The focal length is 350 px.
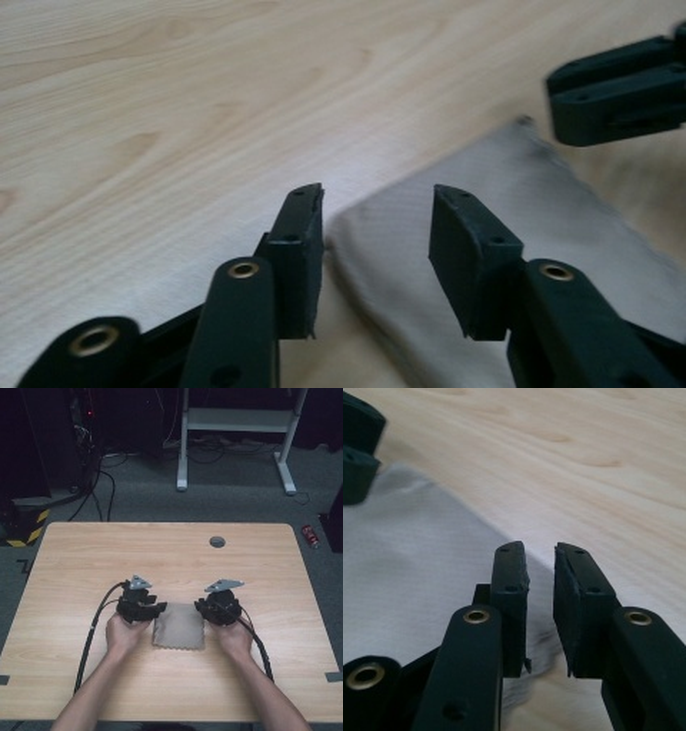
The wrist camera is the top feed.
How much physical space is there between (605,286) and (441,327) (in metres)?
0.076

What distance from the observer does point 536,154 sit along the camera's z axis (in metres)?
0.173

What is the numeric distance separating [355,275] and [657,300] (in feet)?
0.410

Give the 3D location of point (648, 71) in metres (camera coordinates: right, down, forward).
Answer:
(0.110, -0.044, 0.126)

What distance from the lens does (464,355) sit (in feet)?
0.381

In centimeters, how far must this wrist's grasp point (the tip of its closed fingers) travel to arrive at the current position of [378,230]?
2.6

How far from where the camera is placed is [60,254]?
0.115 meters

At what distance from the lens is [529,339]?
0.214 feet

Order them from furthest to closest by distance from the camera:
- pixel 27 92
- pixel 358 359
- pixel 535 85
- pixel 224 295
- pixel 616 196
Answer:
pixel 535 85 > pixel 616 196 > pixel 27 92 > pixel 358 359 > pixel 224 295

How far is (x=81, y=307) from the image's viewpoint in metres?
0.108

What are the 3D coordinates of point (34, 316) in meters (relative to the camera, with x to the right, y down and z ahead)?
(-0.093, 0.037, 0.105)

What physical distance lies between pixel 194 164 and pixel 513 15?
0.229 metres

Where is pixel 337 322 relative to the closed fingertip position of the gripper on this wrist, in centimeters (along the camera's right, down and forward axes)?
(-1.2, 3.6, 0.5)

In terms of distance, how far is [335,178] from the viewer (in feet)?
0.483

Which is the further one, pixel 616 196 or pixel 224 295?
pixel 616 196

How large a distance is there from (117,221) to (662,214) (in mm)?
236

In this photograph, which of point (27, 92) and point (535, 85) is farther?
point (535, 85)

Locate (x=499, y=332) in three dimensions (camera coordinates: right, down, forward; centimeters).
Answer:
(3.4, 3.0, 7.5)

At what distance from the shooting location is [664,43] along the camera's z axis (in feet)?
0.427

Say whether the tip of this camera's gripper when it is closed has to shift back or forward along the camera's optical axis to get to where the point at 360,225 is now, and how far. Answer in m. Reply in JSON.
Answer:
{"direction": "forward", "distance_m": 0.024}

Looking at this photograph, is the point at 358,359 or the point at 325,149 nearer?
the point at 358,359

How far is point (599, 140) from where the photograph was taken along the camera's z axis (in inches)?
5.22

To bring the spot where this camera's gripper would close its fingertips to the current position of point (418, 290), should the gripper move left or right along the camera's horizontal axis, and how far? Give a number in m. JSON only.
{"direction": "right", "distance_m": 0.018}

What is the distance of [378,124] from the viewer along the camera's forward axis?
16.7 cm

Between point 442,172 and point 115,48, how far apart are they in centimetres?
16.3

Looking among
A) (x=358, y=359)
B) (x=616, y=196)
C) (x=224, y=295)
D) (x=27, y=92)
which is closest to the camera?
(x=224, y=295)

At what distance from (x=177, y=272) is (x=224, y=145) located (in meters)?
0.055
